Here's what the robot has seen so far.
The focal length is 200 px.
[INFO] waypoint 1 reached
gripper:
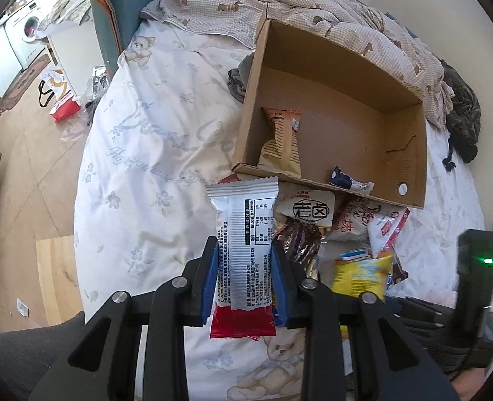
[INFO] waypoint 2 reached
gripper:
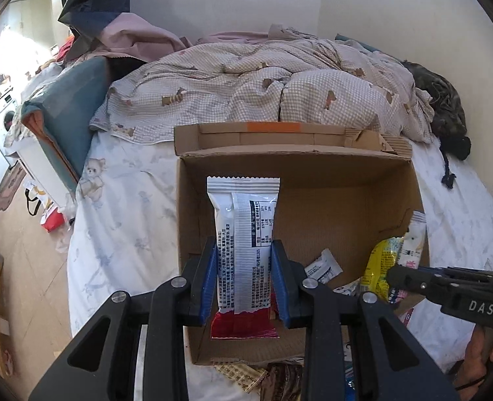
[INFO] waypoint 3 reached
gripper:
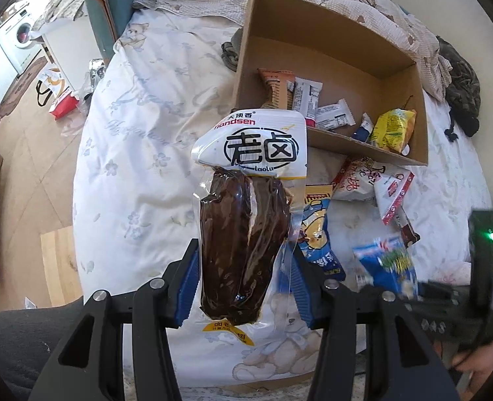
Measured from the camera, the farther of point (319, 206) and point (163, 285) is point (319, 206).
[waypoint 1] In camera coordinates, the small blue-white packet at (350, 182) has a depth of 28 cm.
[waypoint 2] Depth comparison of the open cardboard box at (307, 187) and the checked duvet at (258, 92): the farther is the checked duvet.
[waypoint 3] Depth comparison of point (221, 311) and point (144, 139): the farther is point (144, 139).
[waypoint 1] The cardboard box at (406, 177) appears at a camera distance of 26 cm.
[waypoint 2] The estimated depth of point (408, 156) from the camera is 20 cm.
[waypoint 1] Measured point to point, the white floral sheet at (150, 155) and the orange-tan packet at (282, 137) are 17 cm apart.
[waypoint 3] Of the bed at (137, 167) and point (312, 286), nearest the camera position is point (312, 286).
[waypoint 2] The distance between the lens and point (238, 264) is 11 cm.
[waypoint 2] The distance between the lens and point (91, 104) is 40 cm.
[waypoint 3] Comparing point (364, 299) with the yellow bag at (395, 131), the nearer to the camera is point (364, 299).
